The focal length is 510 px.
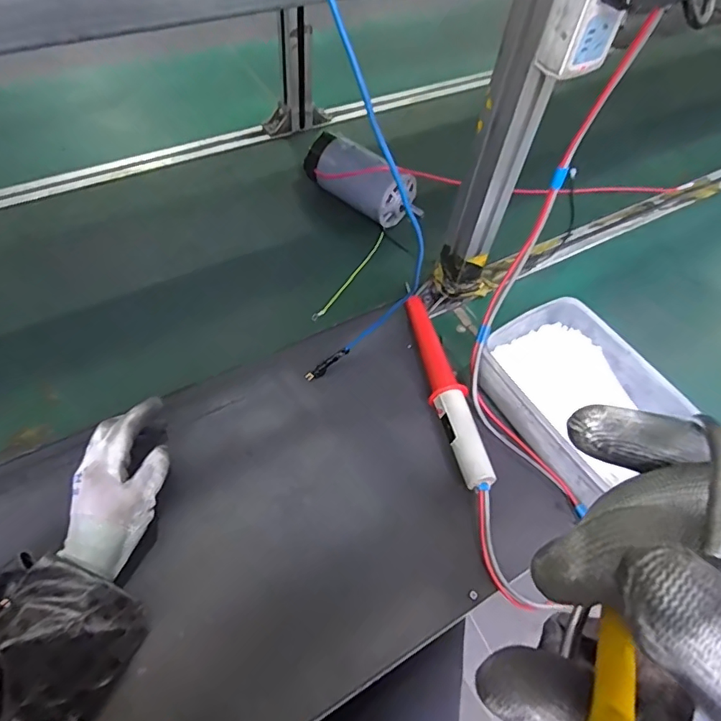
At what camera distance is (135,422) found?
0.46m

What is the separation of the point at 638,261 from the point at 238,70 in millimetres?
753

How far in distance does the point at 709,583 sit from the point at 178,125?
102.4cm

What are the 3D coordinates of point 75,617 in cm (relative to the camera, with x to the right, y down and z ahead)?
(-21.6, 19.4, 38.2)

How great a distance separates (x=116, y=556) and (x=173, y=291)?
34.6cm

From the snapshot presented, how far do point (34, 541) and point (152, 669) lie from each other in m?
0.17

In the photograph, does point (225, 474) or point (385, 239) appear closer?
point (225, 474)

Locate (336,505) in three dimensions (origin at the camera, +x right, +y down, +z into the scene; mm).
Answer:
(-25, 151, 527)

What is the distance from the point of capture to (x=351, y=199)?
2.439 feet

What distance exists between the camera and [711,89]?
3.749 feet

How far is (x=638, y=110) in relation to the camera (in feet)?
3.44

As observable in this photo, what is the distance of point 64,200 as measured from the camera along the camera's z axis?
752mm

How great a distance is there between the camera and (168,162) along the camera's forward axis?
80.0cm

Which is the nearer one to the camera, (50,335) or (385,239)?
(50,335)

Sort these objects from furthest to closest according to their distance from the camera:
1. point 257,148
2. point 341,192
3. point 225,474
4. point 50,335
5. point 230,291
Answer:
point 257,148, point 341,192, point 230,291, point 50,335, point 225,474

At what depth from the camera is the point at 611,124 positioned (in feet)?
3.27

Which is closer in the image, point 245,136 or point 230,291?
point 230,291

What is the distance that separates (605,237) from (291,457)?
58.9cm

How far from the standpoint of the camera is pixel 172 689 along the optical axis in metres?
0.41

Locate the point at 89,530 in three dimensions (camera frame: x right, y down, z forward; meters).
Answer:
(-0.224, 0.140, 0.418)

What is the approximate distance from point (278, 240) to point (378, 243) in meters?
0.14

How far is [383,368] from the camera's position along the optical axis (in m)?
0.61

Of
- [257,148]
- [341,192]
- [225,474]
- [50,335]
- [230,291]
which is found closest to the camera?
[225,474]
